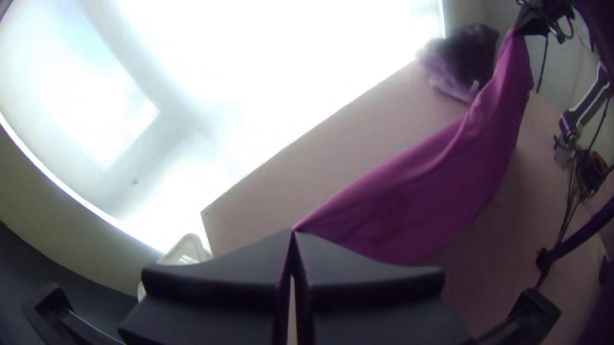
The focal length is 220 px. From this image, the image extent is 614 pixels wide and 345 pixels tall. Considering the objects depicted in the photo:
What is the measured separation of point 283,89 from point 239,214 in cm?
43.8

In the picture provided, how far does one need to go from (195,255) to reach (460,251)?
27.35 inches

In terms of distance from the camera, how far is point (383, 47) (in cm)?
76.3

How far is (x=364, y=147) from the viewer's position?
562mm

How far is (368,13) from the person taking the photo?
64.1 cm

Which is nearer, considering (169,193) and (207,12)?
(207,12)

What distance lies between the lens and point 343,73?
76.9 centimetres

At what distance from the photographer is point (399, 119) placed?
569 mm

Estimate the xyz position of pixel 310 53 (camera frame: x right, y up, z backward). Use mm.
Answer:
(65, 421, -671)

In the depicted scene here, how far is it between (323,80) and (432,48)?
416 mm

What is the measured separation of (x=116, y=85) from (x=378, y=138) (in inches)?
30.52

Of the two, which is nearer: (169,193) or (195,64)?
(195,64)

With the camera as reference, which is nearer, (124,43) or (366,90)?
(124,43)

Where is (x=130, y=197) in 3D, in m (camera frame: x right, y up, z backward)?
(-0.603, -0.079, -0.667)

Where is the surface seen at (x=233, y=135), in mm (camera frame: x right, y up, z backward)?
(-201, 144, -734)

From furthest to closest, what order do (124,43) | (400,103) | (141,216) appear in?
(141,216), (400,103), (124,43)

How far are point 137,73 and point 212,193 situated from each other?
0.53m

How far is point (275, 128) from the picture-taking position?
0.79 metres

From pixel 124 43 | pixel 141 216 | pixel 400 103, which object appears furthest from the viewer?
pixel 141 216

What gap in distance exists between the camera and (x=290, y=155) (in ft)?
2.15

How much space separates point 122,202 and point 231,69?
0.63m

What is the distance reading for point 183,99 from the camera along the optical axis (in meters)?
0.58

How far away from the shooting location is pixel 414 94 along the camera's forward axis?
600 millimetres
